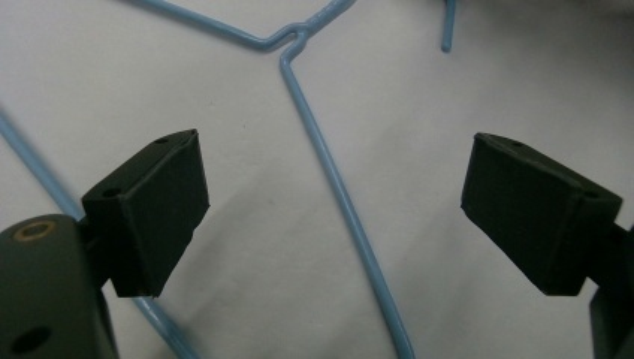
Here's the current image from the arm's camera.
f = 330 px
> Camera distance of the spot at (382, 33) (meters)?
0.158 meters
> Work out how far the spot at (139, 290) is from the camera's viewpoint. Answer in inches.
2.6 inches
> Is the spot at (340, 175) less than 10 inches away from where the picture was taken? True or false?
true
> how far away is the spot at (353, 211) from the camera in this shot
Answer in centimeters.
12.5 centimeters
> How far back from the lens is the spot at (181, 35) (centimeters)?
14.8 centimeters
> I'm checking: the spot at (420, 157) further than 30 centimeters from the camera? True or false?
false
